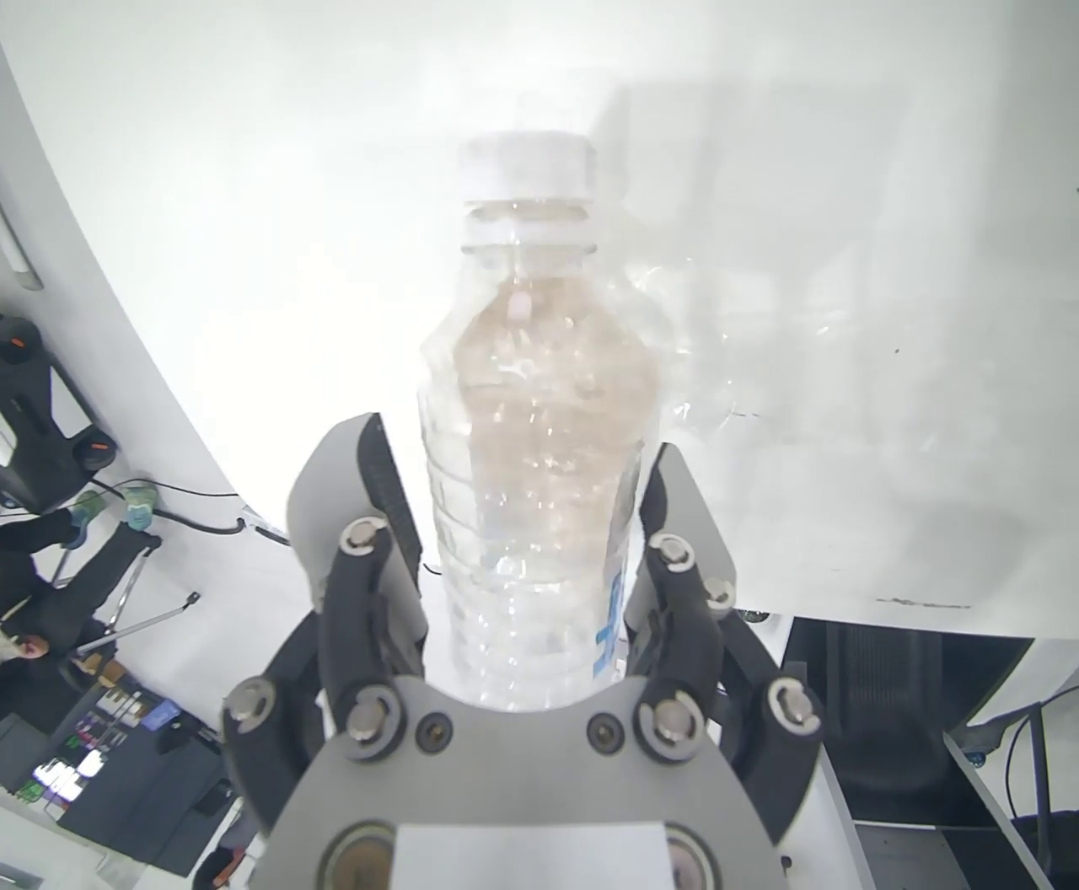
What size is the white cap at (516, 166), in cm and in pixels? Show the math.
Real span ≈ 3.8 cm
Opposite edges: (461, 166), (594, 166)
Span in the image = 594 − 461 = 133 px
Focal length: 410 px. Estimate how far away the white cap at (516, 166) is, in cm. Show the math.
Distance = focal length × real span ÷ span in the image = 410 × 3.8 ÷ 133 = 11.7 cm
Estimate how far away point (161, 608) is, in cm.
221.1
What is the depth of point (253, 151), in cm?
12.6
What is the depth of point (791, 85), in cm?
8.6
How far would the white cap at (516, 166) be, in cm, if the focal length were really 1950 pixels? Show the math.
Distance = focal length × real span ÷ span in the image = 1950 × 3.8 ÷ 133 = 55.7 cm
